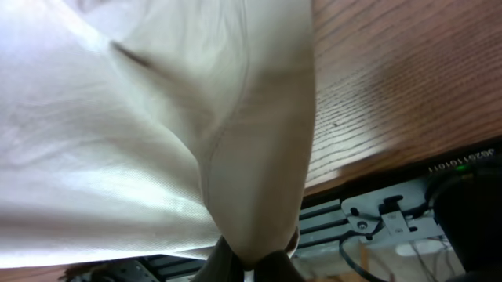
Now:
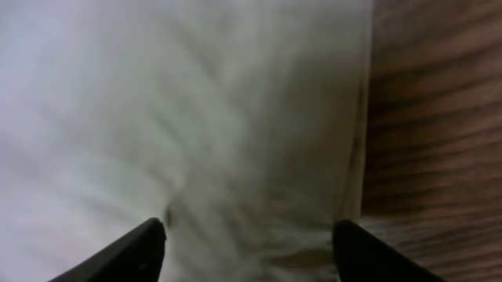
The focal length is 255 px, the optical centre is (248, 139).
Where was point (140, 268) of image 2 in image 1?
on the gripper
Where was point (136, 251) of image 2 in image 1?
on the gripper
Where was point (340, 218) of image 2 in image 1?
on the gripper
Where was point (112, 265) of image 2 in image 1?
on the gripper
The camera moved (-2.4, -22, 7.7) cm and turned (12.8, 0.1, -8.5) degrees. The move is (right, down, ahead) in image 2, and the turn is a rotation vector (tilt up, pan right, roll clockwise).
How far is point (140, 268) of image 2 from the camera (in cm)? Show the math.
Same point in image 1: it moves with the camera, so can't triangulate
Depth ≈ 7.6 cm
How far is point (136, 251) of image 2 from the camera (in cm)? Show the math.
Same point in image 1: it moves with the camera, so can't triangulate
Depth ≈ 7.3 cm
